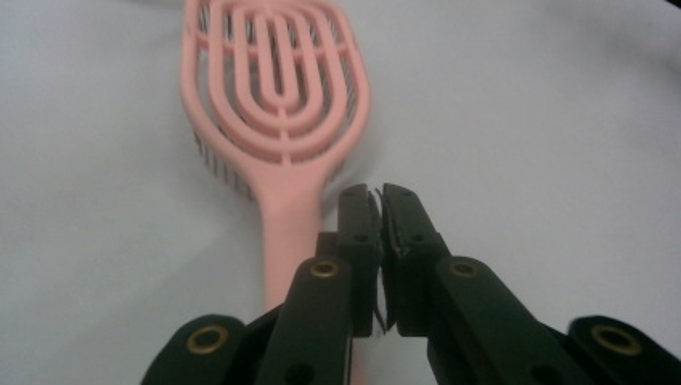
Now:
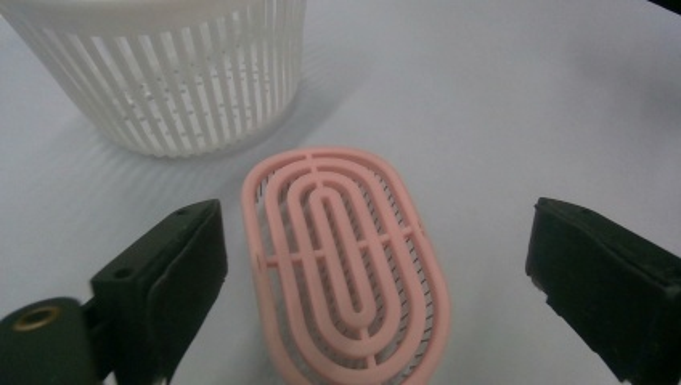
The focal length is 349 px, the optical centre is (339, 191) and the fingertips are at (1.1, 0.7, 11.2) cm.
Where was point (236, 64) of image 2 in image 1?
out of view
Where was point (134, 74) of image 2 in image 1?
out of view
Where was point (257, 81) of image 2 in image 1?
out of view
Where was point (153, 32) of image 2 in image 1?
out of view
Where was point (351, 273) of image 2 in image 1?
[280, 70]
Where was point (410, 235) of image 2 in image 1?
[344, 52]
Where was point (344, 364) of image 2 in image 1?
[256, 129]
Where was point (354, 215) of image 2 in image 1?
[295, 34]
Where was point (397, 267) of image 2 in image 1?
[327, 79]
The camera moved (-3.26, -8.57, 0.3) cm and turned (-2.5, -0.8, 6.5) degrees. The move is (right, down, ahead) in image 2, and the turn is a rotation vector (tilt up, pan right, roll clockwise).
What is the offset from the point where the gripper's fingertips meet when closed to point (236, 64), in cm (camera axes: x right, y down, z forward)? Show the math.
Same point in image 1: out of view, so can't triangulate
Estimated depth ≈ 14.9 cm
Right of the camera = (x - centre x) · depth / focal length = (236 - 339) · 14.9 / 349 = -4.4 cm
Down from the camera = (y - centre y) · depth / focal length = (64 - 191) · 14.9 / 349 = -5.4 cm
From the fingertips = (right, down, depth) - fingertips = (-4.4, -5.4, 14.9) - (1.1, 0.7, 11.2) = (-5.5, -6.1, 3.7) cm
If I closed now, would that point be between the fingertips? no
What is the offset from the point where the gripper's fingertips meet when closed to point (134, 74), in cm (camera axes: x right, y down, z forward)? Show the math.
Same point in image 1: out of view, so can't triangulate
Estimated depth ≈ 13.4 cm
Right of the camera ≈ -8.0 cm
Down from the camera ≈ -4.6 cm
From the fingertips = (right, down, depth) - fingertips = (-8.0, -4.6, 13.4) - (1.1, 0.7, 11.2) = (-9.1, -5.3, 2.2) cm
If I closed now, would that point be between the fingertips? no
